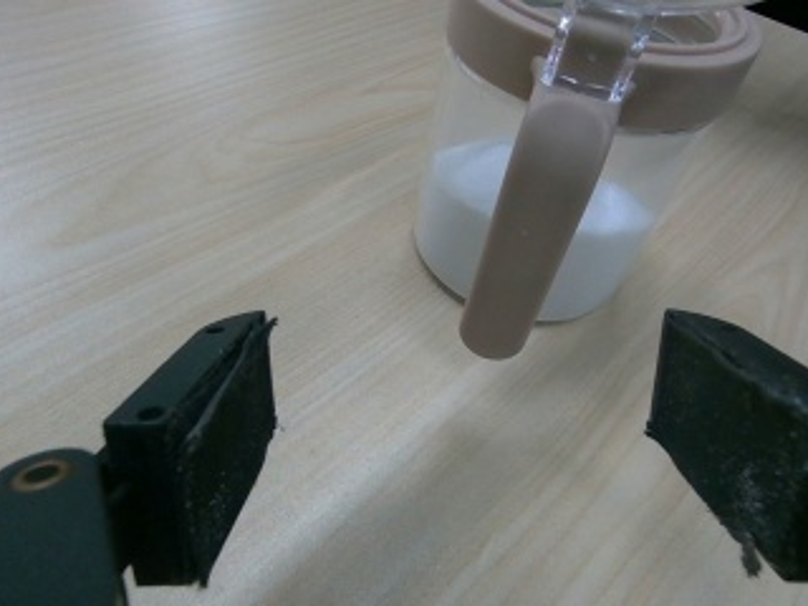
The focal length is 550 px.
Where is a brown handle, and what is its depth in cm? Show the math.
Pixel: (569, 122)
Edge pixels: (495, 211), (571, 237)
Size in pixels = sqrt((571 - 495)**2 + (237 - 211)**2) = 80 px
Actual size ~ 1.7 cm
Distance from the camera = focal length * actual size / size in pixels = 550 * 1.7 / 80 = 11.7 cm
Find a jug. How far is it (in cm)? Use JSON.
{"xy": [534, 225], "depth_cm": 11.8}
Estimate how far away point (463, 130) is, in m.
0.154
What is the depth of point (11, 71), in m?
0.242
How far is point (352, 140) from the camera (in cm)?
24.5
